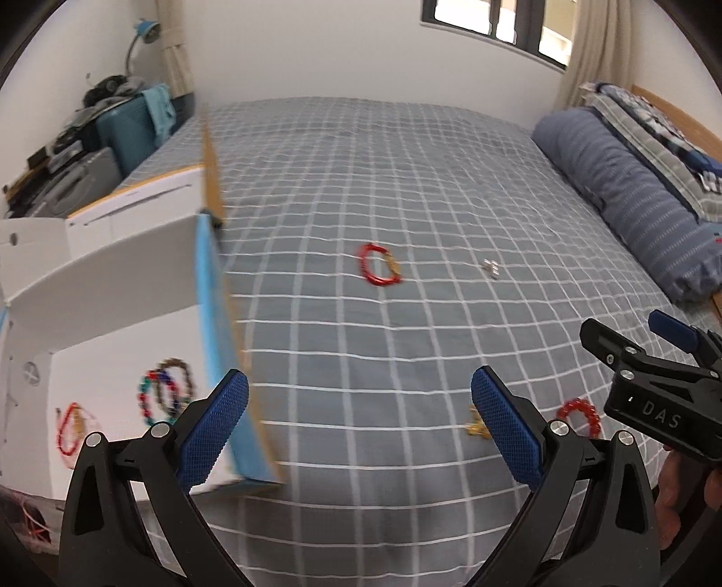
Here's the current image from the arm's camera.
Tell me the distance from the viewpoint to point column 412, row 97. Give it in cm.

91.6 centimeters

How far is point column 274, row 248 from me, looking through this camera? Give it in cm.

36.8 centimeters

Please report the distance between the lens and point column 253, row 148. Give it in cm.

66.7 centimeters

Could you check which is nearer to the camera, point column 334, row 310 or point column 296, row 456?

point column 296, row 456

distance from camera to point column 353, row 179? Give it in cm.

54.2 centimeters

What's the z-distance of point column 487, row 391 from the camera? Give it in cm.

9.3 centimeters

